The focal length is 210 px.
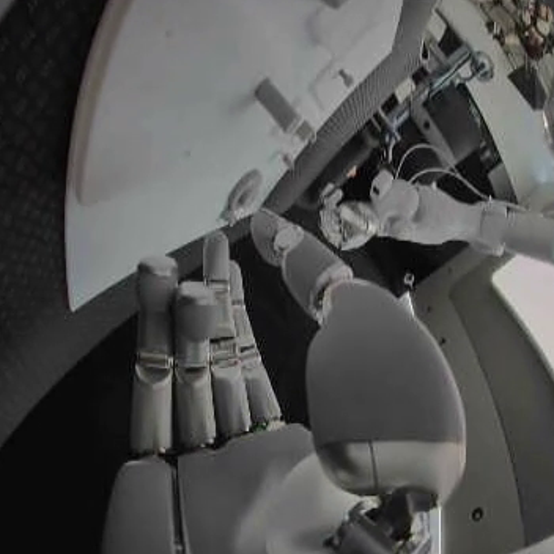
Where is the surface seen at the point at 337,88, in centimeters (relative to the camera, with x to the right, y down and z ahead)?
(8.7, -22.8, 26.6)

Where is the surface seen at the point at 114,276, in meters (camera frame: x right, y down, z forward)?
(-0.168, -0.005, 0.182)

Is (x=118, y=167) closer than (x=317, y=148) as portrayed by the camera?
Yes

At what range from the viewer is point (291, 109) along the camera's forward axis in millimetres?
144

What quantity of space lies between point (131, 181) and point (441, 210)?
0.493 m

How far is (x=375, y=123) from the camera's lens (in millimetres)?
1083

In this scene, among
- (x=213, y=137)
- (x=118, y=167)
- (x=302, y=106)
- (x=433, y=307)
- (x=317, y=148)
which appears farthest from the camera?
(x=433, y=307)

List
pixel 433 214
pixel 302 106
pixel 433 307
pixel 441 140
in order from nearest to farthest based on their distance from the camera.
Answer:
pixel 302 106 < pixel 433 214 < pixel 441 140 < pixel 433 307

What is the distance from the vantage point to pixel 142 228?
0.177 metres

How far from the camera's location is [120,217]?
5.47 inches

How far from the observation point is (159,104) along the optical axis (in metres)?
0.102

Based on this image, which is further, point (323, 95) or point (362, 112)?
point (362, 112)

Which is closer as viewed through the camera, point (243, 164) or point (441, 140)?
point (243, 164)

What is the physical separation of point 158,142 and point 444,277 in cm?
341.3

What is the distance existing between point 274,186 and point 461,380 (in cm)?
228.4

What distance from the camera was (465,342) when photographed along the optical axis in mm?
1683

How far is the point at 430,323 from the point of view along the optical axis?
7.725 ft

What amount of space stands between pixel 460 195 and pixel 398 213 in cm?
303.1

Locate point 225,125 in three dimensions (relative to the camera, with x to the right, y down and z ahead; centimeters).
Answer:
(-4.5, -10.8, 16.9)

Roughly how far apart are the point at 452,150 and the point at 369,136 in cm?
50.3

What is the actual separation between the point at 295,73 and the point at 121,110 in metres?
0.161

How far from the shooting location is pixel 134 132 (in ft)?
0.332

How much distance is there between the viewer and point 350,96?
0.340m
